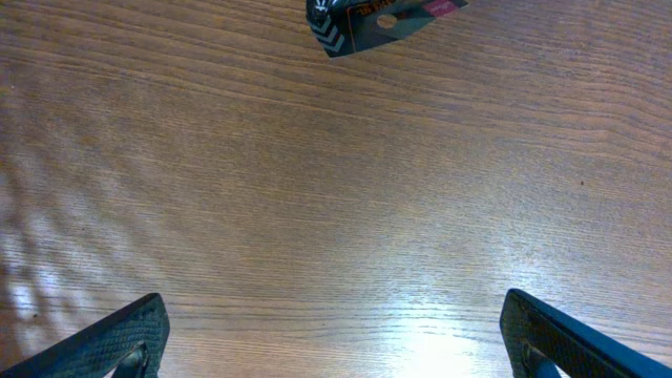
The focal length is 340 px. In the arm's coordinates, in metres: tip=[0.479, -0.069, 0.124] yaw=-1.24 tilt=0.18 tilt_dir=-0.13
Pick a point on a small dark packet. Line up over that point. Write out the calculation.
Small dark packet: pixel (355, 25)
Spot straight below the gripper: (319, 181)
Gap right in the image ≈ 0.017 m
Gap up in the image ≈ 0.089 m
Image right, in the arm's axes = (cos(yaw), sin(yaw)) = (cos(-1.24), sin(-1.24)) = (0.325, -0.946)
Image up, in the arm's axes = (-sin(yaw), cos(yaw)) = (0.946, 0.325)
Move = gap right · image right + gap up · image up = 0.017 · (0.325, -0.946) + 0.089 · (0.946, 0.325) = (0.090, 0.013) m
Target = tip + move = (0.479, -0.069) + (0.090, 0.013) = (0.569, -0.056) m
Distance to move = √(0.090² + 0.013²) = 0.091 m
Lined up to begin with (within 0.02 m)? 0.091 ≥ 0.02, so no
